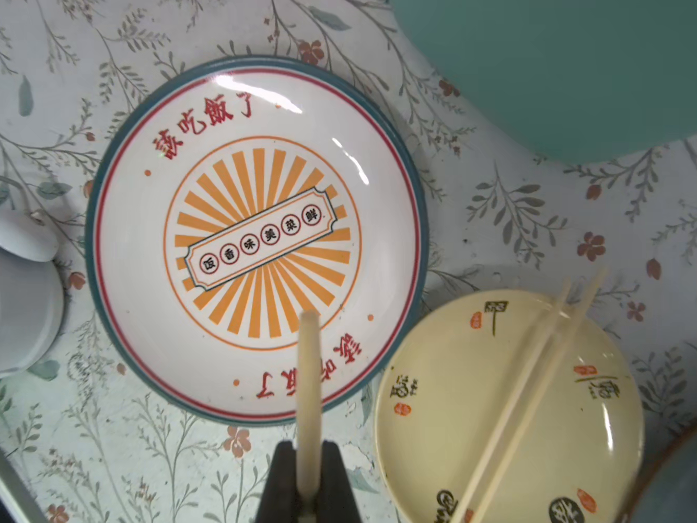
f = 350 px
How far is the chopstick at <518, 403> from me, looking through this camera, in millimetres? Roughly 211 mm from the viewpoint.
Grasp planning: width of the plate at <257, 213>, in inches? I'd say 7.9 in.
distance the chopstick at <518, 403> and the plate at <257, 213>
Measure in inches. My estimate is 7.6 in.
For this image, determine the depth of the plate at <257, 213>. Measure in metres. That's 0.221 m.
